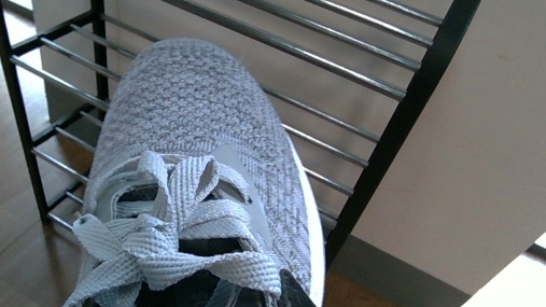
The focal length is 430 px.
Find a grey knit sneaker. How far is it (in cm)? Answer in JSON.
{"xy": [196, 212], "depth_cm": 10.4}
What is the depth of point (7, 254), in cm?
78.6
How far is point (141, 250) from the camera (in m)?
0.09
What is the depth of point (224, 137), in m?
0.16
